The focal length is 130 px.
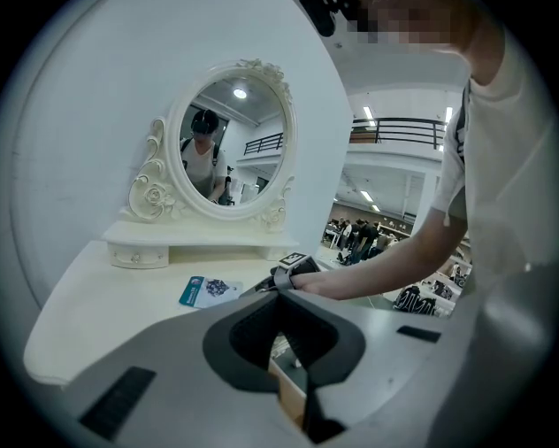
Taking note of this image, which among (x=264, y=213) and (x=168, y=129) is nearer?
(x=168, y=129)

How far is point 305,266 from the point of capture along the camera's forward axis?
280mm

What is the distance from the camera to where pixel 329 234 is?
5679 millimetres

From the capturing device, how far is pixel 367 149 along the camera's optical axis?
219.4 centimetres

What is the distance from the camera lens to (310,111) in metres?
0.608

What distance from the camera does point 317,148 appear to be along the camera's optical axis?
74.9cm

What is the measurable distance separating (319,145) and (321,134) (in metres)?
0.079

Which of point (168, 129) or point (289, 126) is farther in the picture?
point (289, 126)

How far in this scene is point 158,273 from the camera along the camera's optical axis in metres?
0.275

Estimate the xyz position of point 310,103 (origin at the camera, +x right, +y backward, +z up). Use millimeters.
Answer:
(173, -588, 673)

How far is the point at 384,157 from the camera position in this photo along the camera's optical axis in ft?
6.615

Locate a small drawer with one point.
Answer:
(138, 257)

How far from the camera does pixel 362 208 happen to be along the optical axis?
4.939 m

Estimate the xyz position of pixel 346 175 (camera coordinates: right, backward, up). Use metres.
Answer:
(2.085, -3.808, 1.508)

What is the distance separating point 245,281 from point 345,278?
291 mm

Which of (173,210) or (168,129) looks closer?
(168,129)

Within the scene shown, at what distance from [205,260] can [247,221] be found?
238 mm

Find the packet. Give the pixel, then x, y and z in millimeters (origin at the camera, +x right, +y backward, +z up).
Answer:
(208, 290), at (-180, -294, -170)

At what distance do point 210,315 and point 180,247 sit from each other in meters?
0.452
